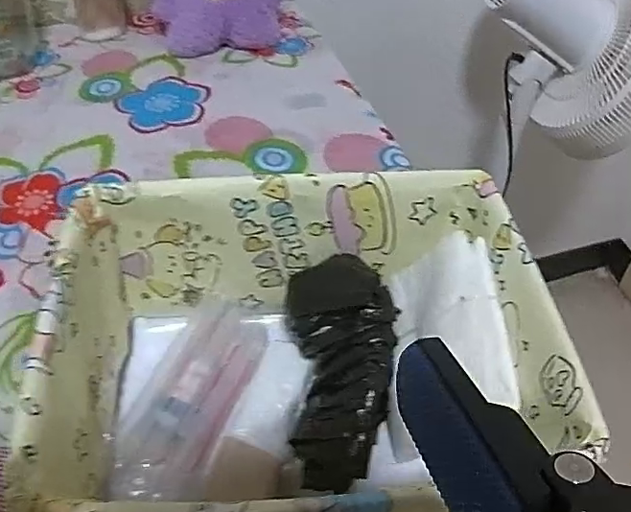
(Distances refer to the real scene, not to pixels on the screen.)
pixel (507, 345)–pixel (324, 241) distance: 10.0 centimetres
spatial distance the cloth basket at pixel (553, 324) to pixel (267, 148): 28.8 centimetres
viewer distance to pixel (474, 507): 8.7 centimetres
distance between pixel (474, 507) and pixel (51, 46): 62.9 centimetres
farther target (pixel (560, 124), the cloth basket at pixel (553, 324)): pixel (560, 124)
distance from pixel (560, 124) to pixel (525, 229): 52.2 centimetres
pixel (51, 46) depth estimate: 56.5 centimetres
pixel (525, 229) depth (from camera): 118.0 centimetres
